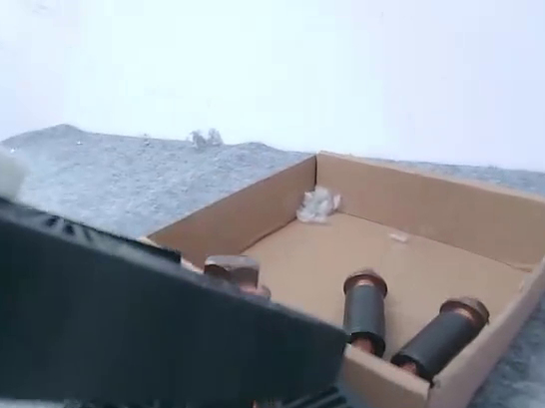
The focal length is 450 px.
**Question:** From the viewpoint of the camera, is the small whitish scrap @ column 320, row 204 to the right or left of the cardboard box @ column 482, row 239?
**Answer:** Left

**Question:** Based on the image, is the small whitish scrap less than 0.04 meters across?
**Answer:** Yes

